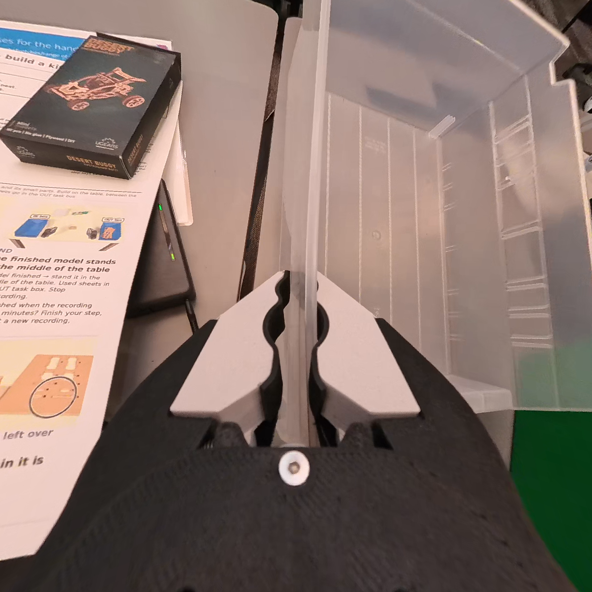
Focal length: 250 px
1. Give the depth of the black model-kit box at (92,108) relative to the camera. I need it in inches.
8.9 in
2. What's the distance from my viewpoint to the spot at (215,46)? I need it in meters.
0.348 m
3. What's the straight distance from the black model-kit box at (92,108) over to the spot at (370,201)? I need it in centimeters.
26.7 cm
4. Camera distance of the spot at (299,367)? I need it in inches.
4.9 in
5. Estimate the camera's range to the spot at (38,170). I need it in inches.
8.6 in
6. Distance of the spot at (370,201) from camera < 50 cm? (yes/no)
Yes
